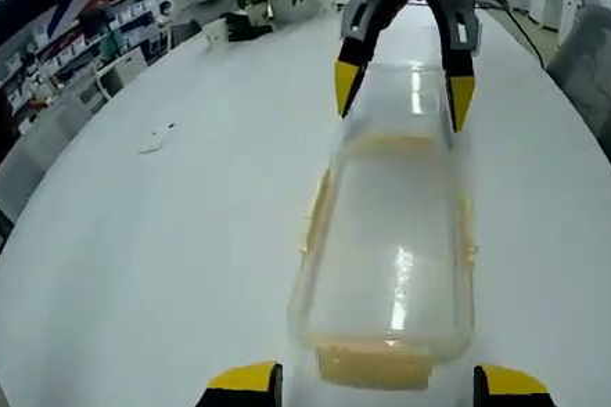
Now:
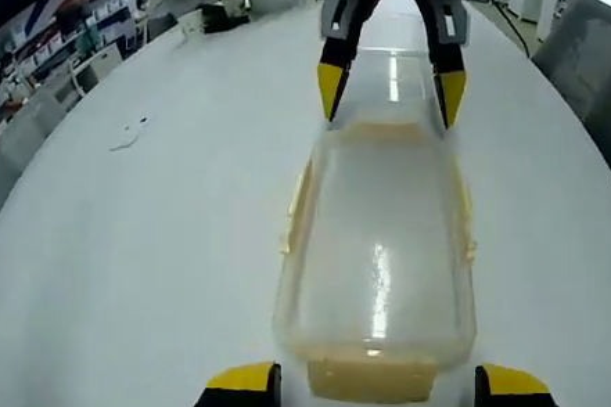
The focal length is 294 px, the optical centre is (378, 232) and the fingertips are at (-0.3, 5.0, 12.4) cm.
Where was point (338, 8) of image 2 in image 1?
[358, 12]
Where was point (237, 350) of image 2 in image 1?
[251, 345]
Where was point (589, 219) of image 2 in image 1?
[592, 225]
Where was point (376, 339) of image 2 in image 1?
[382, 331]
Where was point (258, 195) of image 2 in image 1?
[279, 199]
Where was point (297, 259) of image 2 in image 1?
[314, 257]
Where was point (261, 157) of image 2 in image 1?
[282, 164]
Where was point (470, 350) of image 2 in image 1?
[467, 346]
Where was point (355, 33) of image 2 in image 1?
[372, 37]
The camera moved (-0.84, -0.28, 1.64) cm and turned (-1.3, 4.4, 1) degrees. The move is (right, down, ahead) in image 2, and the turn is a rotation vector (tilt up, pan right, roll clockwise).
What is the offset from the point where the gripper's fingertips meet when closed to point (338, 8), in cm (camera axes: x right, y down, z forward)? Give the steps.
Match in image 1: (358, 12)
Lens distortion: too large to triangulate
Estimated depth ≈ 17.1 cm
Right of the camera ≈ -3.0 cm
Down from the camera ≈ -16.7 cm
From the fingertips = (right, down, depth) - fingertips = (-3.0, -16.7, 17.1) - (-0.3, 5.0, 12.4) = (-2.7, -21.7, 4.7) cm
Between the fingers? no
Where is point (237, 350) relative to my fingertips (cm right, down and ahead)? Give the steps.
Match in image 1: (251, 345)
Lens distortion: too large to triangulate
Estimated depth ≈ 14.5 cm
Right of the camera ≈ -8.1 cm
Down from the camera ≈ 6.8 cm
From the fingertips = (right, down, depth) - fingertips = (-8.1, 6.8, 14.5) - (-0.3, 5.0, 12.4) = (-7.8, 1.8, 2.1) cm
Between the fingers? no
